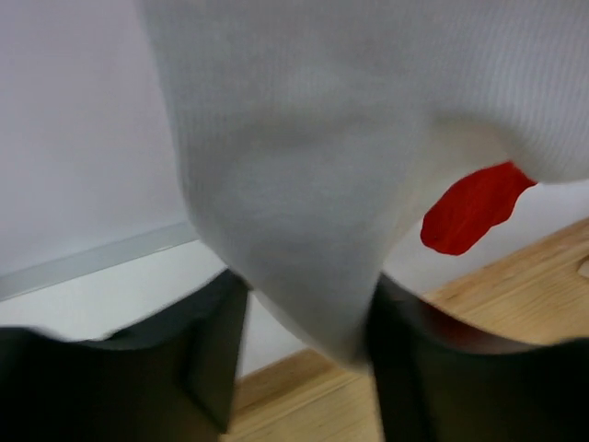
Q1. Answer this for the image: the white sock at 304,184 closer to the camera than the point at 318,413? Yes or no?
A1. Yes

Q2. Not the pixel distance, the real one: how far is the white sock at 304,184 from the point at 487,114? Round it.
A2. Approximately 5 centimeters

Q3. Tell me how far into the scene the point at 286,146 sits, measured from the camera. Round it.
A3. Approximately 11 centimeters

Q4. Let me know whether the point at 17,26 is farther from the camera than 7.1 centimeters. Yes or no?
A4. Yes

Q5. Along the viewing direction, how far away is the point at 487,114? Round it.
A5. Approximately 10 centimeters

